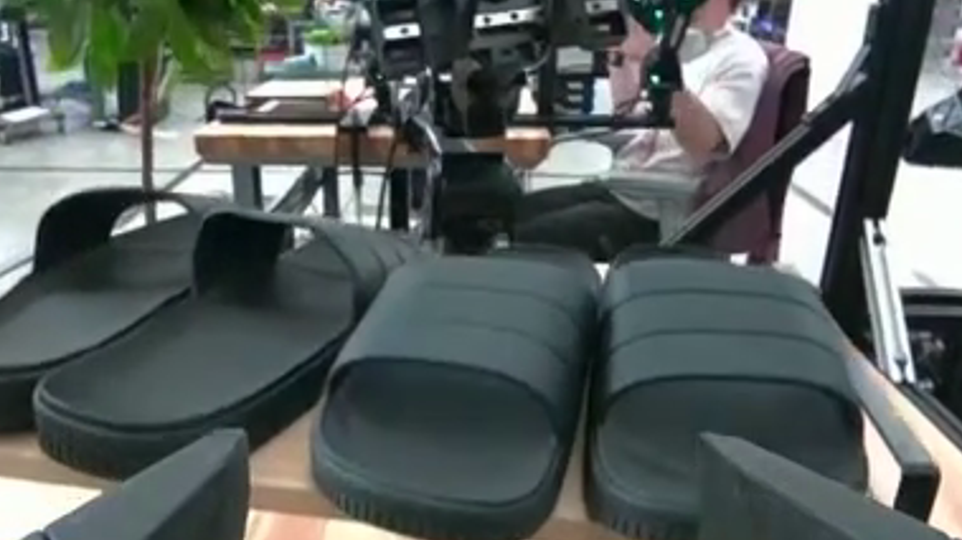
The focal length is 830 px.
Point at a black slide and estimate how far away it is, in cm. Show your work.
Location: (442, 439)
Endpoints: (340, 355), (578, 418)
Span in pixels = sqrt((578 - 340)^2 + (418 - 355)^2) = 246 px
Actual span: about 9.0 cm
Depth = focal length * actual span / span in pixels = 830 * 9.0 / 246 = 30.4 cm
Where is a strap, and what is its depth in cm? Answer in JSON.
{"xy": [77, 224], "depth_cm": 45.7}
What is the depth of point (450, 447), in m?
0.286
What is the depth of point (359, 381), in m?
0.315
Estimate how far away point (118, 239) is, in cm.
50.3
